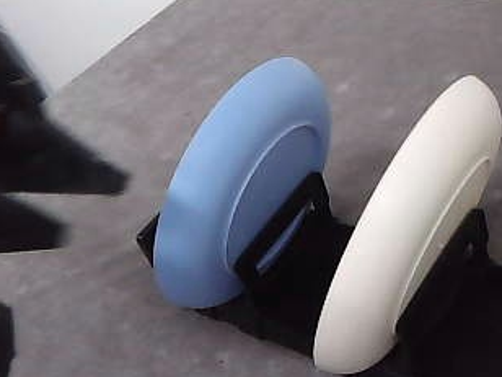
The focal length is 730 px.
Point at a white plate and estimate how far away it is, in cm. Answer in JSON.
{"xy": [418, 217], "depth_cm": 36.6}
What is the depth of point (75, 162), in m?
0.395
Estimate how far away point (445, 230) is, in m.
0.420
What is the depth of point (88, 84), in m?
1.001
